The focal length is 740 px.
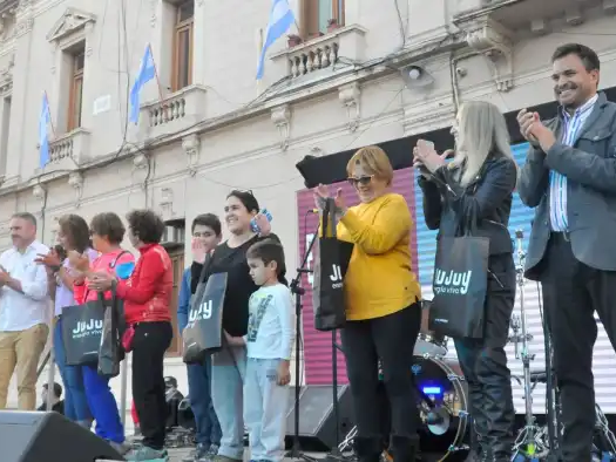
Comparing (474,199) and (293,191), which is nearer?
(474,199)

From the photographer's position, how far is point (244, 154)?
10.7 meters

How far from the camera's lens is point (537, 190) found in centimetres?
290

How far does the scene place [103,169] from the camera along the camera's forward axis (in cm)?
1301

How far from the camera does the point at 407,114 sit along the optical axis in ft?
28.1

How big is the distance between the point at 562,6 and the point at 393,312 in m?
5.08

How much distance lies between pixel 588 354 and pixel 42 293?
14.1 ft

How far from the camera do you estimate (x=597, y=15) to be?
7114 mm

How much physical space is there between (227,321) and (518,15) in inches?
194

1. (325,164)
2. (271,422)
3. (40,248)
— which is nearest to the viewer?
(271,422)

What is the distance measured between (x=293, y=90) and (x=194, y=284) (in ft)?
16.8

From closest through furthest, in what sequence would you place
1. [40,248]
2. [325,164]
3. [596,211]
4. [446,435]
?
1. [596,211]
2. [446,435]
3. [40,248]
4. [325,164]

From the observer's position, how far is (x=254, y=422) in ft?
13.3

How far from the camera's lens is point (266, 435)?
4007 millimetres

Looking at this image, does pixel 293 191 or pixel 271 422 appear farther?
pixel 293 191

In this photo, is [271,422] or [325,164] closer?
[271,422]

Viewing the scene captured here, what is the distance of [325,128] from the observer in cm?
958

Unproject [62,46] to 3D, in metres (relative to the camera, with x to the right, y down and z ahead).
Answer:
(-4.75, -3.58, 14.56)

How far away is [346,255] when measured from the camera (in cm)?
362

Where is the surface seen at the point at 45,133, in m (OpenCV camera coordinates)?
(-4.70, -1.76, 13.47)

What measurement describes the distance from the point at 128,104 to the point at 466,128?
33.5 ft

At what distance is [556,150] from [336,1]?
26.8 feet

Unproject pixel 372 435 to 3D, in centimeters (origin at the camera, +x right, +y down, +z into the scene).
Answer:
(30, 95, 343)
